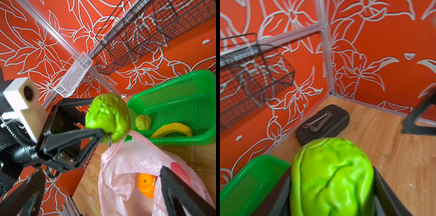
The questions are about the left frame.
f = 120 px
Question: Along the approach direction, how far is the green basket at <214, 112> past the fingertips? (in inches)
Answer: Approximately 8.2 inches.

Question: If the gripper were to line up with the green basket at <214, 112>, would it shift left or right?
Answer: Right.

